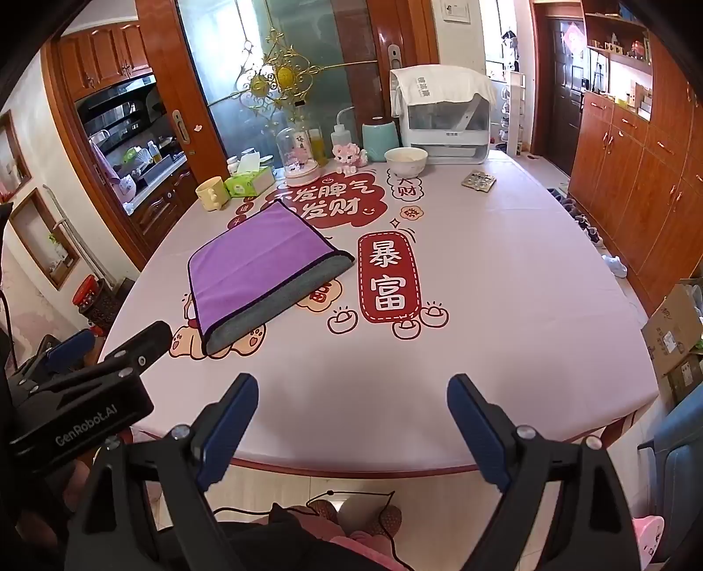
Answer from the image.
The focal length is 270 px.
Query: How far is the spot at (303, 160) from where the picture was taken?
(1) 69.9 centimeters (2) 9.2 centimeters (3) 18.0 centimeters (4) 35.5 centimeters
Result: (1) 69.9 centimeters
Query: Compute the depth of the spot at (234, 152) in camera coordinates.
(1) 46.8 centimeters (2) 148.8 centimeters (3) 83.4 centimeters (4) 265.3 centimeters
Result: (3) 83.4 centimeters
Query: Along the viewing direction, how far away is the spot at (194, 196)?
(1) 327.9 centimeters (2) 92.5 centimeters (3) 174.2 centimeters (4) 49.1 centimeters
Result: (3) 174.2 centimeters
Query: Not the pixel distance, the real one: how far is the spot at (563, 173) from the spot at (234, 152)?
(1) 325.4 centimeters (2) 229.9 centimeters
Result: (1) 325.4 centimeters
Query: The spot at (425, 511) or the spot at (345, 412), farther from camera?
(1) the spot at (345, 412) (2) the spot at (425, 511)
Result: (2) the spot at (425, 511)
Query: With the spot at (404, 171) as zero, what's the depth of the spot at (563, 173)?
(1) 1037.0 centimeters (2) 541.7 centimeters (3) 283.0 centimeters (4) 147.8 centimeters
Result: (4) 147.8 centimeters
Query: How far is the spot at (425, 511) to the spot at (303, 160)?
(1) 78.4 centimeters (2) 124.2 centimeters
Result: (2) 124.2 centimeters
